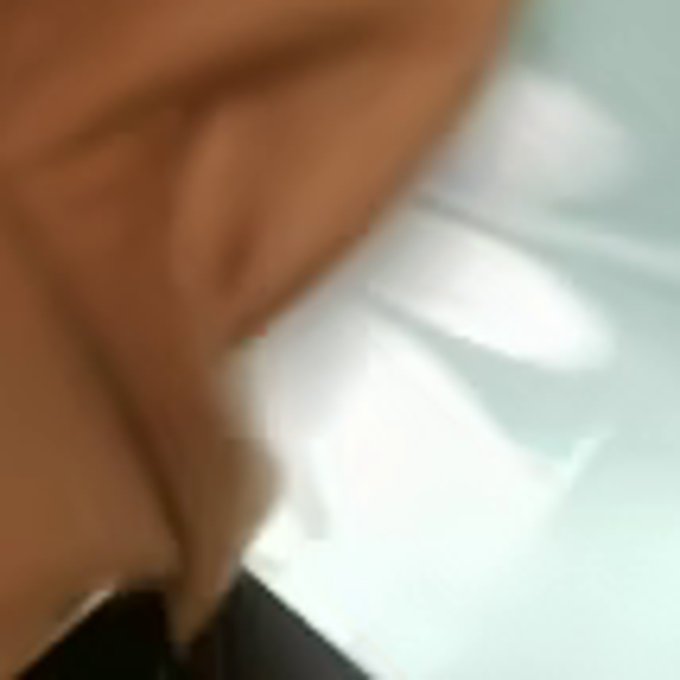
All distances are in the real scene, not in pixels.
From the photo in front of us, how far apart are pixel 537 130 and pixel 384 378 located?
0.042 m

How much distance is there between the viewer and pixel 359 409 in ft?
0.635

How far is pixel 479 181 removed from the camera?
0.167m

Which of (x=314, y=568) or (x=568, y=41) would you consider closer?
(x=568, y=41)

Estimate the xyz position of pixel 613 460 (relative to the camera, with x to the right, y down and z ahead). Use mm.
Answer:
(31, 14, 173)

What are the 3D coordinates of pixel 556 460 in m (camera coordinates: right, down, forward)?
(0.026, 0.014, 0.178)

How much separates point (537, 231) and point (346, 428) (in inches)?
1.74

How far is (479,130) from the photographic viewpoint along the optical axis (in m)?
0.165

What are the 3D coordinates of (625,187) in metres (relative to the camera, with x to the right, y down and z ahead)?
(0.030, -0.016, 0.156)

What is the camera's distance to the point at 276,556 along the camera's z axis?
0.705 feet

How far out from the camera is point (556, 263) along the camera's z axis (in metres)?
0.166

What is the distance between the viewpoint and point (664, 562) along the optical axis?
0.177 meters

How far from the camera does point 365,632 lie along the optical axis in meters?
0.212

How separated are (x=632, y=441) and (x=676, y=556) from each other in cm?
1.6

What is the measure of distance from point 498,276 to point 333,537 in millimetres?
53

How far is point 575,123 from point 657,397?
3.2cm

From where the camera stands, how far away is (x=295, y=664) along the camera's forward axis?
156mm

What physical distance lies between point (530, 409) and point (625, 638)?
0.107ft

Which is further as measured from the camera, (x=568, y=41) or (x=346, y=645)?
(x=346, y=645)

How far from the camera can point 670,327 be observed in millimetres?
160
